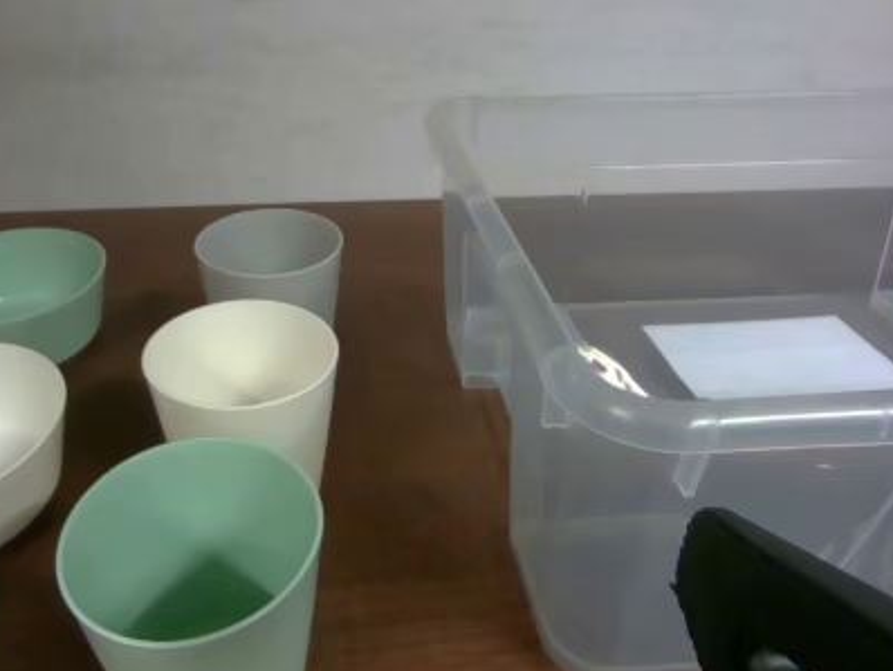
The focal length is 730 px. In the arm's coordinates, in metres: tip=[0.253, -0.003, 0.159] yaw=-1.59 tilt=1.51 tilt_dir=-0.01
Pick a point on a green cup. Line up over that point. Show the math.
Green cup: pixel (191, 562)
Spot straight below the gripper: below the picture
Error right in the picture: about -0.056 m
Error up in the picture: about 0.116 m
Picture right, in the arm's axes = (cos(yaw), sin(yaw)) = (cos(-1.59), sin(-1.59)) = (-0.019, -1.000)
Picture up, in the arm's axes = (-sin(yaw), cos(yaw)) = (1.000, -0.019)
Move = error right * picture right + error up * picture up = -0.056 * (-0.019, -1.000) + 0.116 * (1.000, -0.019) = (0.117, 0.054) m
Target = tip + move = (0.253, -0.003) + (0.117, 0.054) = (0.370, 0.051) m
Length of the move = sqrt(0.117^2 + 0.054^2) = 0.129 m
Lined up before moving (within 0.02 m)? 0.129 >= 0.02, so no
